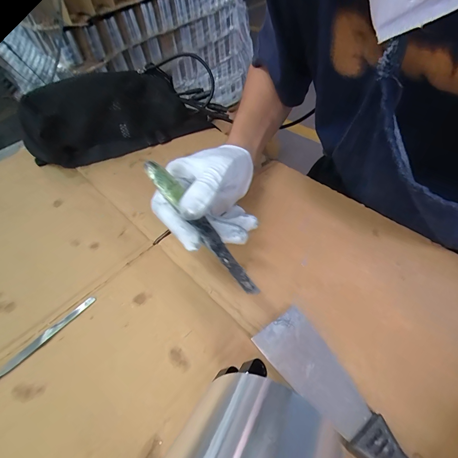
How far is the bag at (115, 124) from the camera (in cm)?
39.6
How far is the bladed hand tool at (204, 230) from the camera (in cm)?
22.1
